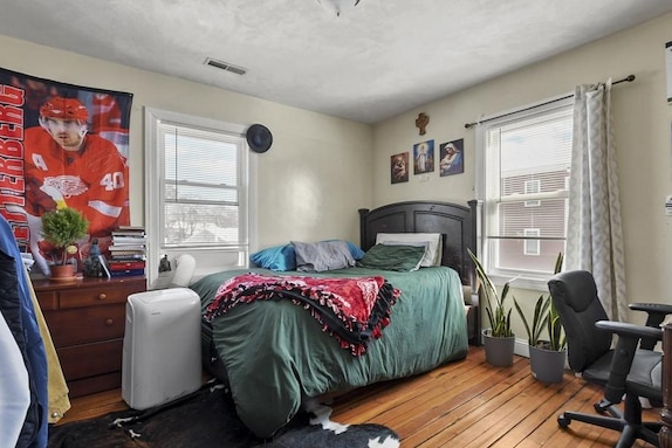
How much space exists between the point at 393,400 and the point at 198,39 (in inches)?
114

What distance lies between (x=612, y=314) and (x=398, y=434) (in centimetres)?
179

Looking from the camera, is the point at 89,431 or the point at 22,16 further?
the point at 22,16

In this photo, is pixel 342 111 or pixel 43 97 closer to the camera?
pixel 43 97

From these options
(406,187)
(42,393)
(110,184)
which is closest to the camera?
(42,393)

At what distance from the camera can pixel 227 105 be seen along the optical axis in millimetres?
3554

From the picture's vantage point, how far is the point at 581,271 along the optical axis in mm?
1922

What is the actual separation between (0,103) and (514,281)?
4.19m

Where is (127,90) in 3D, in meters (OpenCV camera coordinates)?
(-1.76, -1.13, 3.05)

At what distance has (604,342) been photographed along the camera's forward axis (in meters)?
1.82

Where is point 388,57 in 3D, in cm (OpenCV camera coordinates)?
(43, -137, 288)

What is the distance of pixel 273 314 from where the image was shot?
1.90m

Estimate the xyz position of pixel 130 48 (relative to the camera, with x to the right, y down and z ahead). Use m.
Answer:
(-1.57, -1.35, 2.77)

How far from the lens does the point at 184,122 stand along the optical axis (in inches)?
129

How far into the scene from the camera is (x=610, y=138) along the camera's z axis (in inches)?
96.7

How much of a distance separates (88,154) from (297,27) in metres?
1.93

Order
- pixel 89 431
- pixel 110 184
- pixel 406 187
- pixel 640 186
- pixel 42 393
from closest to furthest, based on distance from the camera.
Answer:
pixel 42 393
pixel 89 431
pixel 640 186
pixel 110 184
pixel 406 187

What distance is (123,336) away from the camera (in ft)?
8.39

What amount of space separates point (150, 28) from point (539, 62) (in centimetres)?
306

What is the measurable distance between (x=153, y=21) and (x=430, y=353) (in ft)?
10.1

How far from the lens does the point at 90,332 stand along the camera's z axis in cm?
245

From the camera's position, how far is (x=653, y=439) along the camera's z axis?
158 centimetres

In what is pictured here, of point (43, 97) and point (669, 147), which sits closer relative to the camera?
point (669, 147)
